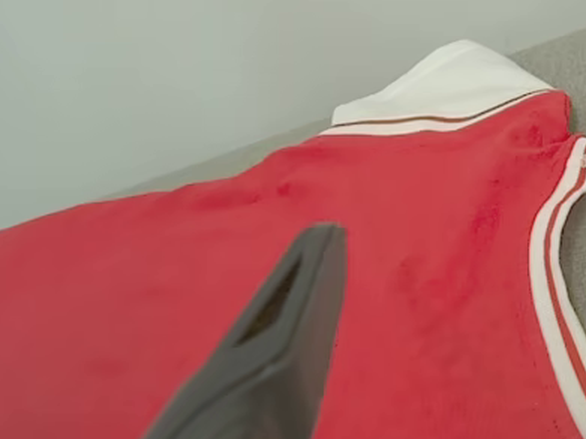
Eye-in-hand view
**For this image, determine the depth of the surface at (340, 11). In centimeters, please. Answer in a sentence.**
From the lens, the surface at (340, 11) is about 60.0 cm away.

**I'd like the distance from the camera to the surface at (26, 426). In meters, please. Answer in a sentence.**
From the viewpoint of this photo, the surface at (26, 426) is 0.369 m away.

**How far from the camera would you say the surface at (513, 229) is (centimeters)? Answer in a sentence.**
The distance from the camera to the surface at (513, 229) is 27.3 cm.

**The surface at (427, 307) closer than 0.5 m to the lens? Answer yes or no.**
yes

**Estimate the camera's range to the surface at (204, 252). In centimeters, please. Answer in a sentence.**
The camera is separated from the surface at (204, 252) by 40.2 cm.

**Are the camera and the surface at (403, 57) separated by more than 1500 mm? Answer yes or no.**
no

